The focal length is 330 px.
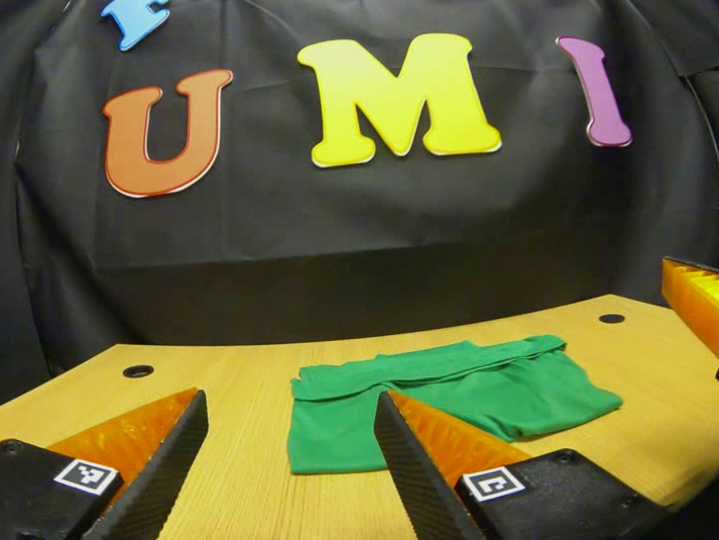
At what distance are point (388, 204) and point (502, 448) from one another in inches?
18.93

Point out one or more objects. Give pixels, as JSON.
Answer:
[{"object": "smooth wooden table", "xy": [261, 516]}]

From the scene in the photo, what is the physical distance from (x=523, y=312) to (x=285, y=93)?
0.655 m

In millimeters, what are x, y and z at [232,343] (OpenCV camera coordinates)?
(-232, 159, 554)

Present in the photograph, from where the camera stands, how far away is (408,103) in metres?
0.508

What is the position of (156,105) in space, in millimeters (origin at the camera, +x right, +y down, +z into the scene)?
(-401, -392, 488)

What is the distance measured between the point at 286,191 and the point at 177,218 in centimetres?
21.0

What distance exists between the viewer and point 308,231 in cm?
52.6

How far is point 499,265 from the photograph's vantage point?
0.562 metres

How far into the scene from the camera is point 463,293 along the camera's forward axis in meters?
0.567

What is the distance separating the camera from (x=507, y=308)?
58.3cm

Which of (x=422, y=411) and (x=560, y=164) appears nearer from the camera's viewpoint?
(x=422, y=411)

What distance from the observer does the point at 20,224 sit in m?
0.409

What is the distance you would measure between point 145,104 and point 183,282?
1.456ft

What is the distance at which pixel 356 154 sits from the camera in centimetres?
51.6

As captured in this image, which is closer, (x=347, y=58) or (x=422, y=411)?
(x=422, y=411)

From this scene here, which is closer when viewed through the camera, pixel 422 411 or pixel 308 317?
pixel 422 411

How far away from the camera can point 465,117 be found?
517mm
